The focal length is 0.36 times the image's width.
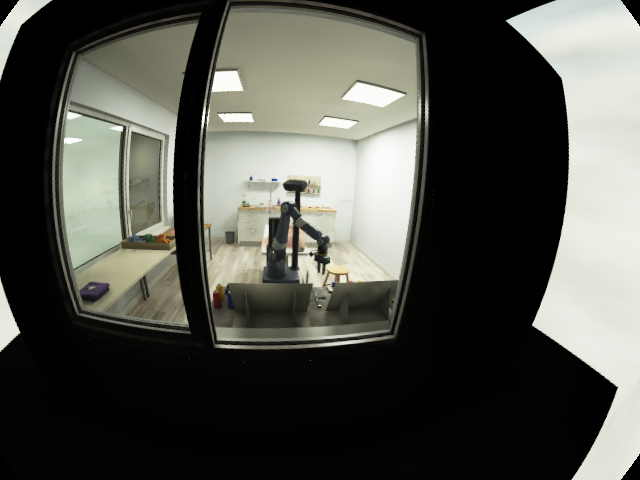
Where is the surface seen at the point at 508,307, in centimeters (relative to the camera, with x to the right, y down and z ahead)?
(127.6, 45.7, 116.0)

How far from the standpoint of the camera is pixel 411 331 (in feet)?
3.215

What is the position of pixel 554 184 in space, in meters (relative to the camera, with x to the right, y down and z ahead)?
(1.669, -0.395, 1.009)

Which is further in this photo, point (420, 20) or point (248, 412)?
point (248, 412)

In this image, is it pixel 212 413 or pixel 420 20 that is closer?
pixel 420 20

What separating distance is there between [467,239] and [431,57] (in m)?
0.815

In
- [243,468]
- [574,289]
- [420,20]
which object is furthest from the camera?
[574,289]

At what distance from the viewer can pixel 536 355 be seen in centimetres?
163.2

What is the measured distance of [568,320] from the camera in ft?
5.727

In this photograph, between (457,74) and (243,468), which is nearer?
(457,74)

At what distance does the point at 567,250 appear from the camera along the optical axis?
1.909 meters

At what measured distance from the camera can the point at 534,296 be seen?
1.246m

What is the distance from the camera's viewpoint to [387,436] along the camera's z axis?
3.725 feet

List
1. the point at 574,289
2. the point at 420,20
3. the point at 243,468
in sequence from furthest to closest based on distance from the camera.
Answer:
the point at 574,289 > the point at 243,468 > the point at 420,20

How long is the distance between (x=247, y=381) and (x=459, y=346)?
1193 mm

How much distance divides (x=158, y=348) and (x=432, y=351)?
1.359m

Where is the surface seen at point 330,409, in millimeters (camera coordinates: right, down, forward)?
(58, 931, 1038)

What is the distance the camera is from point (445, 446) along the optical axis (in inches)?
38.06

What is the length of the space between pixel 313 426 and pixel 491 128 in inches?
73.32

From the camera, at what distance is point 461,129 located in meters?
0.770

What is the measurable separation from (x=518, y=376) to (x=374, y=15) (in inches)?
118.03

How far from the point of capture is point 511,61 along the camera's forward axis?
72.1 centimetres

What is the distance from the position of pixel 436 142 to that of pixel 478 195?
33.5 cm
